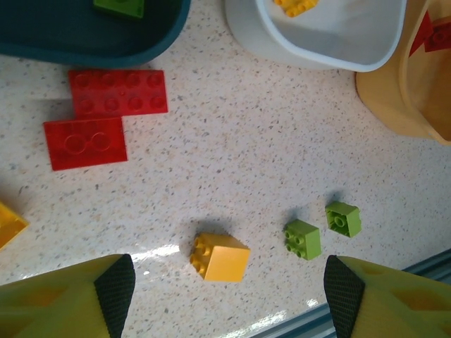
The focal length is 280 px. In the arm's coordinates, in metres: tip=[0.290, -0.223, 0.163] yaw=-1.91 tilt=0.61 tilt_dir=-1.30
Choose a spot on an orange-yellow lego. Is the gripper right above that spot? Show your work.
Orange-yellow lego: at (220, 256)
Going straight down, the gripper lands at: (138, 189)
Error right in the image ≈ 0.059 m
Error up in the image ≈ -0.059 m
Image right, in the arm's axes = (cos(yaw), sin(yaw)) = (cos(-1.91), sin(-1.91)) = (-0.333, -0.943)
Image up, in the arm's axes = (-sin(yaw), cos(yaw)) = (0.943, -0.333)
Move = error right × image right + error up × image up = 0.059 × (-0.333, -0.943) + (-0.059) × (0.943, -0.333) = (-0.075, -0.036) m
Goal = tip + move = (0.290, -0.223) + (-0.075, -0.036) = (0.215, -0.259) m
Distance to move = √((-0.075)² + (-0.036)²) = 0.083 m
Lined up (within 0.02 m)? 0.083 ≥ 0.02, so no
